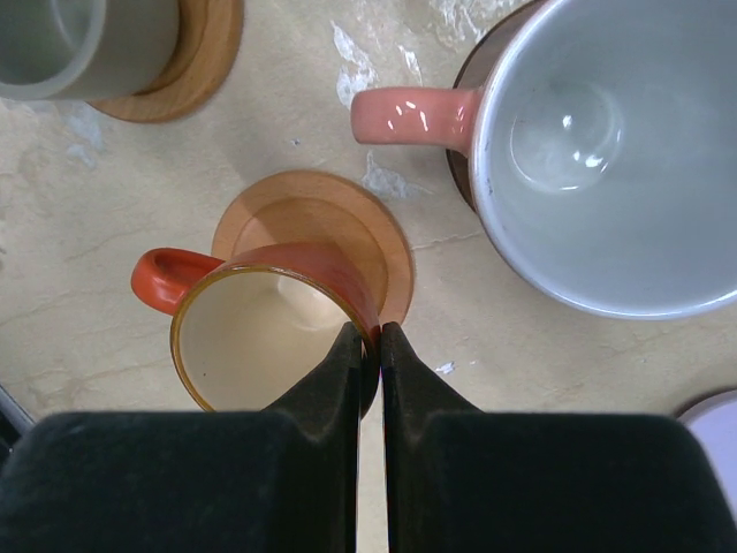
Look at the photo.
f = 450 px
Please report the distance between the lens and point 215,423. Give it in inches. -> roughly 1.3 in
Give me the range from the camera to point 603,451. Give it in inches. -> roughly 1.3 in
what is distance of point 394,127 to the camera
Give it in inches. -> roughly 4.2 in
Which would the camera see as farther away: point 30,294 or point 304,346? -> point 30,294
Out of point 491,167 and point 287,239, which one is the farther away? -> point 287,239
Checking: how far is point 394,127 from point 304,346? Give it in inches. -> roughly 4.0 in
